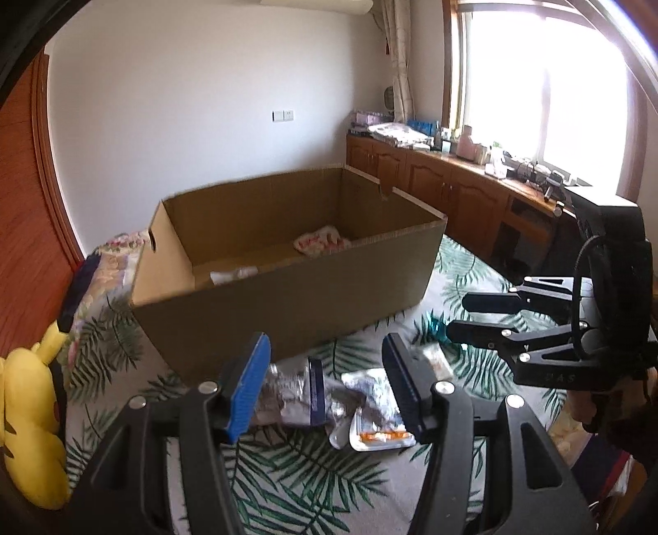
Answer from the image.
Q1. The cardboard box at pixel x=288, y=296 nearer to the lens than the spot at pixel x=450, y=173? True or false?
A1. True

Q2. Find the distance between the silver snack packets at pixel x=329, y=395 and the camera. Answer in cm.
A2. 20.3 cm

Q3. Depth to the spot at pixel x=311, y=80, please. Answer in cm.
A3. 161.3 cm

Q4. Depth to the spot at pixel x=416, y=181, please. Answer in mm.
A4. 1536 mm

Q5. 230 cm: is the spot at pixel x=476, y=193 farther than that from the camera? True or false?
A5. False

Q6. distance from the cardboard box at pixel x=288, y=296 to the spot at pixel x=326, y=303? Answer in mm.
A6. 42 mm

